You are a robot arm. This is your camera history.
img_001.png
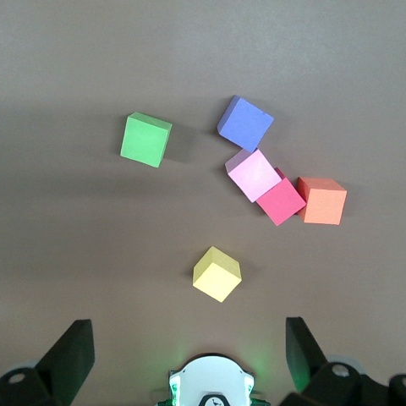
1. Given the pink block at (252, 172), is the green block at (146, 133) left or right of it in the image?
Left
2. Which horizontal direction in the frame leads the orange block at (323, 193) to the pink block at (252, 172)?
Left
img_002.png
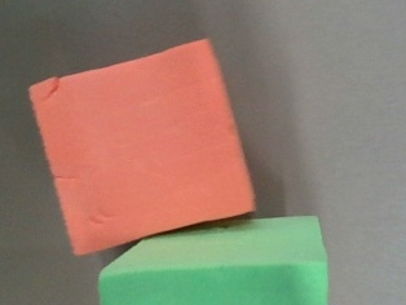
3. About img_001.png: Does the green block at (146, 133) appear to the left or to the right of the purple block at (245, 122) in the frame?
Left
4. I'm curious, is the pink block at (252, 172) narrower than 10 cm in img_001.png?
Yes
